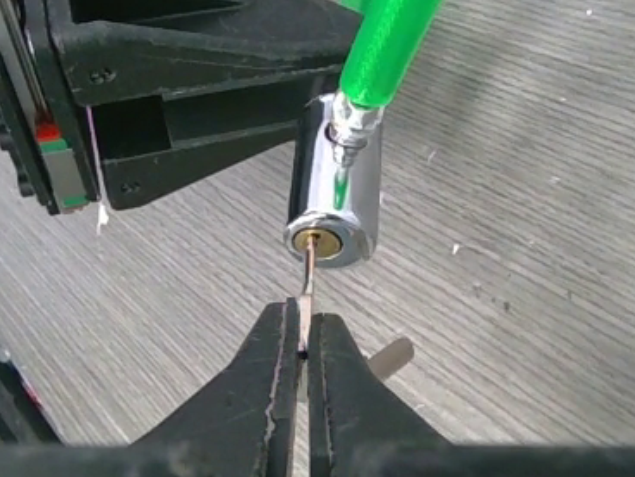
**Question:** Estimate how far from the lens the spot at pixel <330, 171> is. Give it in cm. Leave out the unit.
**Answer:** 17.0

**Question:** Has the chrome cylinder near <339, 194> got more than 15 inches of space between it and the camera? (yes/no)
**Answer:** No

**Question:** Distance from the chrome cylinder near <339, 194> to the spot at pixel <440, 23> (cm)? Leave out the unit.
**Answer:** 10.7

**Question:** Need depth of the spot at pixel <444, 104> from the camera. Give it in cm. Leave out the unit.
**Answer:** 24.2

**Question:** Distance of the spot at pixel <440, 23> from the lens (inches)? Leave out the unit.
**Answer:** 9.8

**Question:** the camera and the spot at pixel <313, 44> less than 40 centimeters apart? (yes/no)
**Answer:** Yes

